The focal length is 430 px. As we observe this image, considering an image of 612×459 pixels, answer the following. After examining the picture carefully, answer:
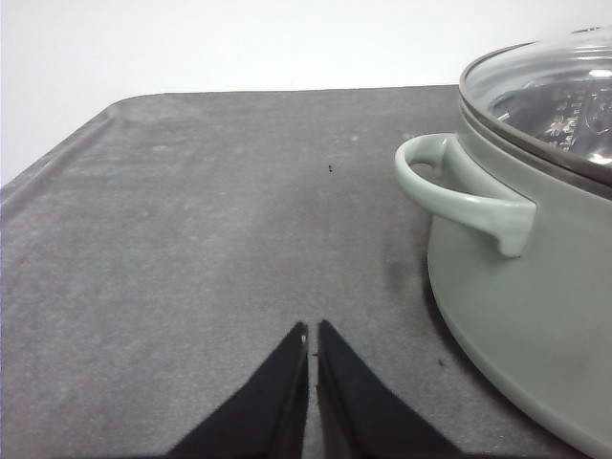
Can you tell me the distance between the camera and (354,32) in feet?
2.202

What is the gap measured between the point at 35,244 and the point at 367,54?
533 mm

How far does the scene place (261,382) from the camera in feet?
0.298

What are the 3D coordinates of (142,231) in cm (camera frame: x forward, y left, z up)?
(38.7, 15.6, -0.3)

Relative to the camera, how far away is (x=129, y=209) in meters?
0.419

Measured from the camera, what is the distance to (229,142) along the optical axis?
551 millimetres

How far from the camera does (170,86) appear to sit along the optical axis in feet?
2.364

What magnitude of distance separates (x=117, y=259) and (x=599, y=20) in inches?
29.07

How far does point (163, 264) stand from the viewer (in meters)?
0.346

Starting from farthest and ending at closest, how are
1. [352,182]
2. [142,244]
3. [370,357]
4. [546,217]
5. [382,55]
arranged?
[382,55] → [352,182] → [142,244] → [370,357] → [546,217]

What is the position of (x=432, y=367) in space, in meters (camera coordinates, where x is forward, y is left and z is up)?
(0.254, -0.067, -0.081)

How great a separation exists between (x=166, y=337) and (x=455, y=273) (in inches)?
7.28

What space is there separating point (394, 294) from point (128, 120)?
1.663 feet

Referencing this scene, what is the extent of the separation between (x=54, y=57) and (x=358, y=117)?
50.1 cm

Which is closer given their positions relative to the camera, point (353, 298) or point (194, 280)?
point (353, 298)

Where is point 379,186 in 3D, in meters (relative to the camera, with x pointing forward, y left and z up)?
(0.438, -0.061, 0.042)

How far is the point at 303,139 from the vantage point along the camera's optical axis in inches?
21.67

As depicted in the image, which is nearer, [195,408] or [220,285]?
[195,408]

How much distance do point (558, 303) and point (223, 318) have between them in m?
0.204

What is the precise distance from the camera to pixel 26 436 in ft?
0.750

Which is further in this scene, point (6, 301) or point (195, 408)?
point (6, 301)

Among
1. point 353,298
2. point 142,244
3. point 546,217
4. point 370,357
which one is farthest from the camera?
point 142,244

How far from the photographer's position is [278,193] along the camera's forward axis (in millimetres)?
435
